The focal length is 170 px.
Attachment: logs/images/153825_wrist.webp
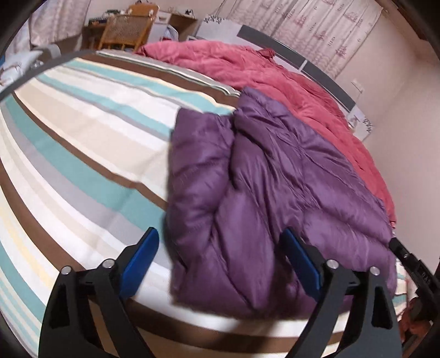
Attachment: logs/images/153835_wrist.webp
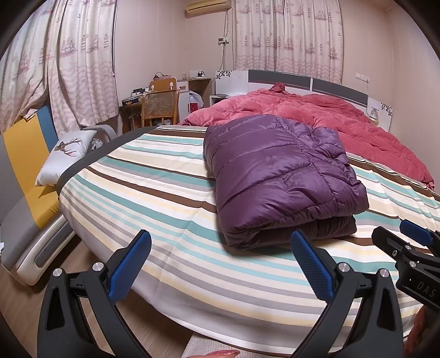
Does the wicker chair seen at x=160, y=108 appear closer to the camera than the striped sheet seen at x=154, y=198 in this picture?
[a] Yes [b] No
b

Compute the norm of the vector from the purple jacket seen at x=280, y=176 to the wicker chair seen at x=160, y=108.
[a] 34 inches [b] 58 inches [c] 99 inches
b

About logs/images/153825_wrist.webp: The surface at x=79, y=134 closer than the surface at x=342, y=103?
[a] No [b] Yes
b

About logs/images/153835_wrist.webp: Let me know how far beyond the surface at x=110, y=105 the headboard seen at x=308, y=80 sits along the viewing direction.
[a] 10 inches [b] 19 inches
b

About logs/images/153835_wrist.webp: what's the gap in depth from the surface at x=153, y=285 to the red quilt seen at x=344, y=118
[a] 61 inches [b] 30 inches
b

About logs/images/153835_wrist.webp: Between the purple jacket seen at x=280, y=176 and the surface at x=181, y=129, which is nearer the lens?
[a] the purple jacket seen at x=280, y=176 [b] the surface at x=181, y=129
a

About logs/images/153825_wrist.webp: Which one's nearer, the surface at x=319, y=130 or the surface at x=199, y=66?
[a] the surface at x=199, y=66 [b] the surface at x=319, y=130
a

